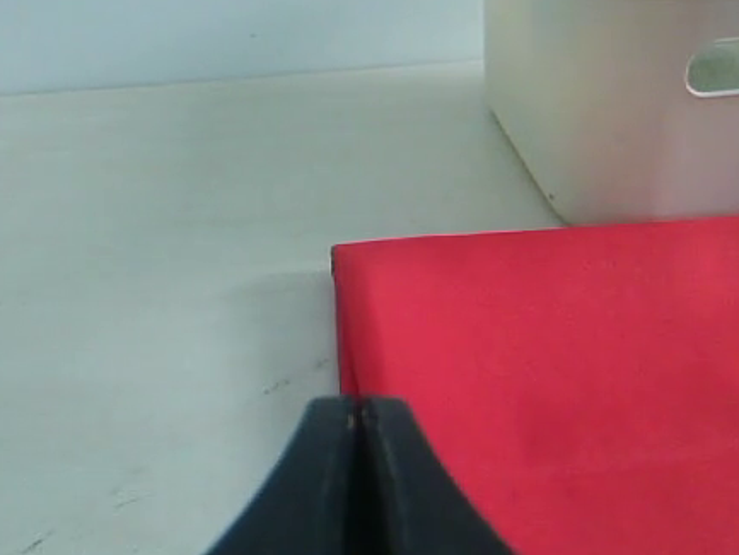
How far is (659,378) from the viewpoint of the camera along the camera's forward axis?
378 millimetres

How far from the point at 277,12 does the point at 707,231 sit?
1.218ft

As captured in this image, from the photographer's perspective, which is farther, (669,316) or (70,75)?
(70,75)

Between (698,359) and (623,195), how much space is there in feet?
0.390

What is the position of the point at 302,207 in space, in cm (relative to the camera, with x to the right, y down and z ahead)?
(-4.2, -4.4, 52.2)

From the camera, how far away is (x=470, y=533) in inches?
3.25

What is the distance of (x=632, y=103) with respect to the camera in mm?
436

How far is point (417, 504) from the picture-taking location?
87mm

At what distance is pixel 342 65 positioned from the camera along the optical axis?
0.693 m

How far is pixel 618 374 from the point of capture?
1.247 feet

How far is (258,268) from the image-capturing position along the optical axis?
0.471 meters

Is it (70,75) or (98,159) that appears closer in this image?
(98,159)

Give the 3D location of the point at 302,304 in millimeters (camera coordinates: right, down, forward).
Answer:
(-35, 14, 445)

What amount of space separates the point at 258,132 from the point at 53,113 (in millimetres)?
163

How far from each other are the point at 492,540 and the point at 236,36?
0.632 m

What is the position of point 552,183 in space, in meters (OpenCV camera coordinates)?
(0.110, -0.057, 0.507)

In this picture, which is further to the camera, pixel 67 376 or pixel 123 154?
pixel 123 154

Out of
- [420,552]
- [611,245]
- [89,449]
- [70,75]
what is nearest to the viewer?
[420,552]

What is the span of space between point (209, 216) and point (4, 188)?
5.64 inches

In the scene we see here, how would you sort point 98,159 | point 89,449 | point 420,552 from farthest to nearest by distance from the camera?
point 98,159
point 89,449
point 420,552

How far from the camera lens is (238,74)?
2.237 ft

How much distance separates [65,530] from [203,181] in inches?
10.55

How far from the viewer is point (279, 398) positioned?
15.34 inches
